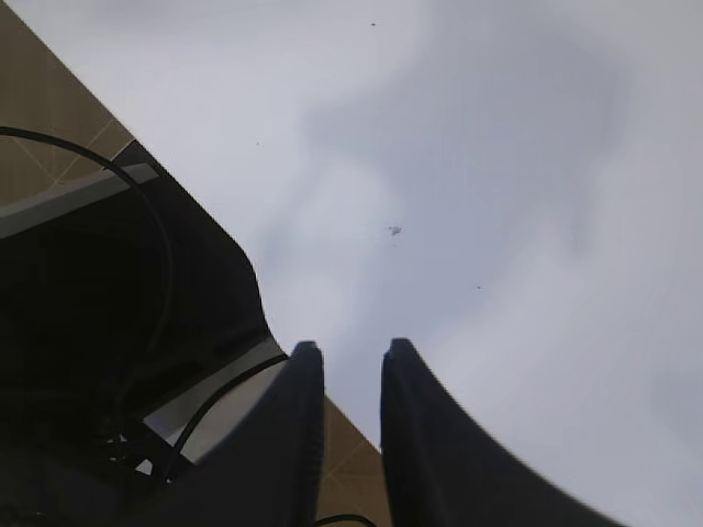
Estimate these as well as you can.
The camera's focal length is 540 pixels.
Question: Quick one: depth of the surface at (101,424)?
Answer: 0.406 m.

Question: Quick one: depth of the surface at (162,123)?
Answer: 0.326 m.

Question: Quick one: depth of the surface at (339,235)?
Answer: 0.316 m.

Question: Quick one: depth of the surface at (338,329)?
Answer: 0.318 m.

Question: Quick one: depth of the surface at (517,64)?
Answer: 0.300 m.

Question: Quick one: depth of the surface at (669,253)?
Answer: 0.294 m.

